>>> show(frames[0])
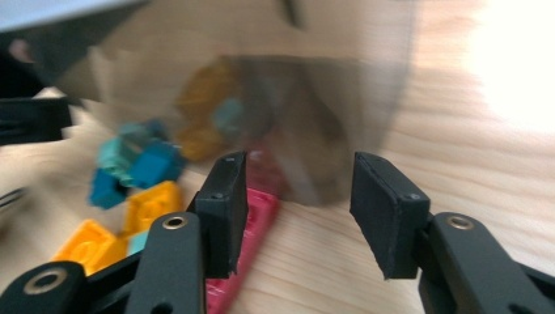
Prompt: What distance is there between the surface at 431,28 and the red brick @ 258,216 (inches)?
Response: Around 7.1 in.

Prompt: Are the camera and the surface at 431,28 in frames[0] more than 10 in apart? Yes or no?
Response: no

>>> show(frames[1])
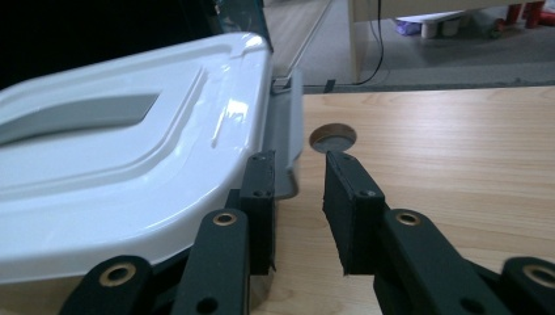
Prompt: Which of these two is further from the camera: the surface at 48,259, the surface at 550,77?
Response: It's the surface at 550,77.

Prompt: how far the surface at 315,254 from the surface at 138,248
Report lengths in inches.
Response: ~5.8 in

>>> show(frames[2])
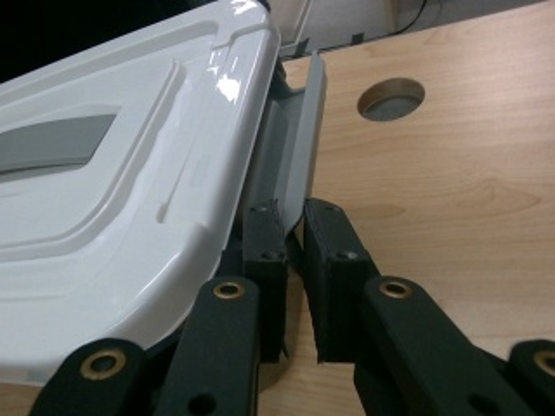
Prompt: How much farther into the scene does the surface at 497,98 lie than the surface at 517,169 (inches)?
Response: 1.4 in, approximately.

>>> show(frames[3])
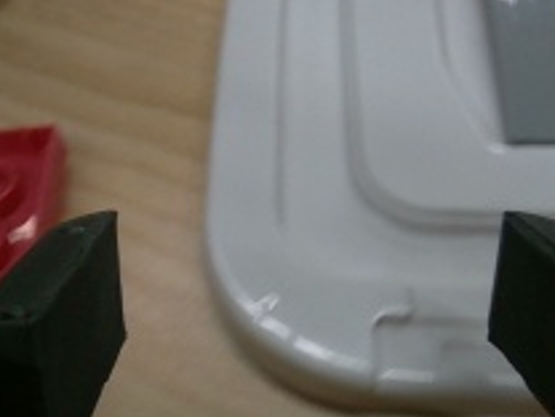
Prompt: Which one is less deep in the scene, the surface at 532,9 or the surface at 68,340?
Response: The surface at 68,340.

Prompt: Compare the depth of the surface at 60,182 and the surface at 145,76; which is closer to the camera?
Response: The surface at 60,182.

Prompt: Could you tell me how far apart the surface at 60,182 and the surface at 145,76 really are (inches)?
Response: That's roughly 1.7 in.

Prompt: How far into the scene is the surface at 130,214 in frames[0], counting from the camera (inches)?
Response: About 7.0 in from the camera.

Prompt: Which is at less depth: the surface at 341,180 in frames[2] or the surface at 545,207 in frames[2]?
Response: The surface at 545,207 in frames[2], by the look of it.

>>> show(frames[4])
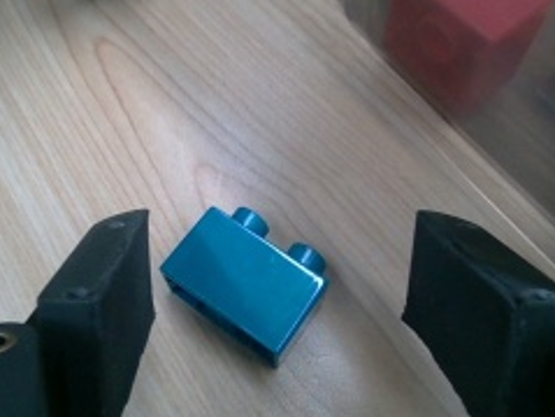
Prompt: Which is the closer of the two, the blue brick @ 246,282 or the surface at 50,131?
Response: The blue brick @ 246,282 is nearer the lens.

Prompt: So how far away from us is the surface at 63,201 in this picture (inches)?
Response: It's 5.2 in away.

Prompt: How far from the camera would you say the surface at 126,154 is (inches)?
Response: I'd say 5.4 in.

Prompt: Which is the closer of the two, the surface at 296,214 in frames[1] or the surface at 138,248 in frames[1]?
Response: The surface at 138,248 in frames[1] sits closer.

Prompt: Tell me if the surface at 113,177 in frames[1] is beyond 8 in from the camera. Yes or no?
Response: no

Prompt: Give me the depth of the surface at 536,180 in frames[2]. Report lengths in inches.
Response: Around 8.2 in.

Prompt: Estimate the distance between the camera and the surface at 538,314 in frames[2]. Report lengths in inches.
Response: 6.7 in from the camera.

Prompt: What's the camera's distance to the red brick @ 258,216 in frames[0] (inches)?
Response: The camera is 6.0 in from the red brick @ 258,216 in frames[0].

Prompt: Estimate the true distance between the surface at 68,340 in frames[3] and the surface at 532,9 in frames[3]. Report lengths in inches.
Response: My estimate is 5.9 in.

